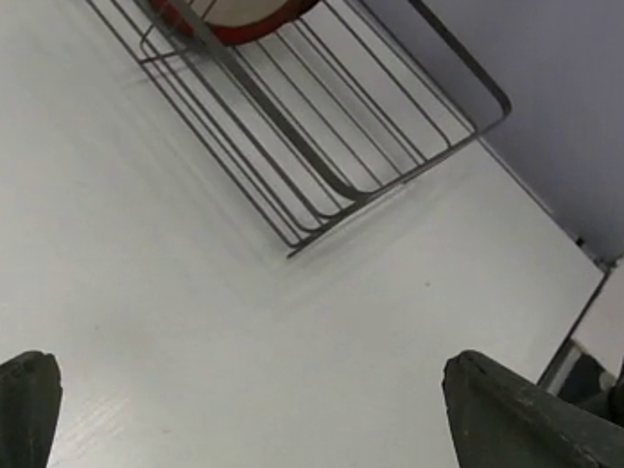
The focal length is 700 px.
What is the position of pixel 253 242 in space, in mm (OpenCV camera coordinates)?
(-45, 7, 537)

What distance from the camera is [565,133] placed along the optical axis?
786mm

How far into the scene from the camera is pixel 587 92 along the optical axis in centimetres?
75.6

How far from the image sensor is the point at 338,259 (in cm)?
57.2

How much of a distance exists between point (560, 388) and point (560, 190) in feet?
0.92

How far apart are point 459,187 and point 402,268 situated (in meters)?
0.15

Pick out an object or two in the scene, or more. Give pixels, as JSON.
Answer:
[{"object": "dish rack", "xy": [320, 131]}]

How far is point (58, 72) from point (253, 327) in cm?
24.6

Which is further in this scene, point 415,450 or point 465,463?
point 415,450

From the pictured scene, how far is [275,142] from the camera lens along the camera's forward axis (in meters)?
0.61

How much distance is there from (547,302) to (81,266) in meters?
0.44

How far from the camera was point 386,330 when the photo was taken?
1.825ft

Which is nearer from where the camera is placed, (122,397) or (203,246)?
(122,397)

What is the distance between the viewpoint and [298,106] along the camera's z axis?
2.152ft

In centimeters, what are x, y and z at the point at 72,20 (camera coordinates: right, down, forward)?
(-19.5, -17.3, 57.3)

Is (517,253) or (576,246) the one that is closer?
(517,253)

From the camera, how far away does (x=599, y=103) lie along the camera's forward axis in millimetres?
753

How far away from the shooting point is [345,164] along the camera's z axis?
25.24 inches
